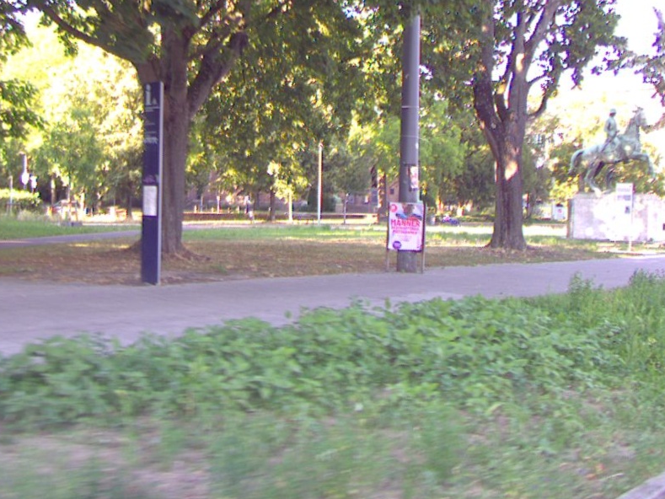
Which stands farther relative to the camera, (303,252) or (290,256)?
(303,252)

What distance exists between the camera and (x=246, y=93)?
80.4 ft

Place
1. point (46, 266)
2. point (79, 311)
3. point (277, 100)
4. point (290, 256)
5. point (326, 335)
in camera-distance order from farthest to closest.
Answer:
point (277, 100), point (290, 256), point (46, 266), point (79, 311), point (326, 335)

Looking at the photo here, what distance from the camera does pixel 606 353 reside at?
25.8 feet

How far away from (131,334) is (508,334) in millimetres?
3417

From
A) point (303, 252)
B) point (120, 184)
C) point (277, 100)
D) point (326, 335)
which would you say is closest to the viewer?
point (326, 335)

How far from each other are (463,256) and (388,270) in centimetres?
514

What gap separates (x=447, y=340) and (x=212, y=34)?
954cm

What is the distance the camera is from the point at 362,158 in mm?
61595

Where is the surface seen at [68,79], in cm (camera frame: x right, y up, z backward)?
(-1455, 903, -4430)

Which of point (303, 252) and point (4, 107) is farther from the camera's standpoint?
point (4, 107)

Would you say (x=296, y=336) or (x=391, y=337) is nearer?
(x=391, y=337)

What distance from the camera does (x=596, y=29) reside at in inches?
993

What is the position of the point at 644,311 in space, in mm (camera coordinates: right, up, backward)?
(3378, -645, -9908)

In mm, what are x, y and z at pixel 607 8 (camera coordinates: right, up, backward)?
(7664, 6617, -24883)

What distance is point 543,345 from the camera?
7.62 m

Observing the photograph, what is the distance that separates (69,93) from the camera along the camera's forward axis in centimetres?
4314

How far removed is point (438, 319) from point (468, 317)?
30cm

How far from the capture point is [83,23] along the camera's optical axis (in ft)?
30.4

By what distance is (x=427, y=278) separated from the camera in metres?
14.1

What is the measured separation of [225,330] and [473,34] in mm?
16200

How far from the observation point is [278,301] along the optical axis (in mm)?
10409

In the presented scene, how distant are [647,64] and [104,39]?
9.81m
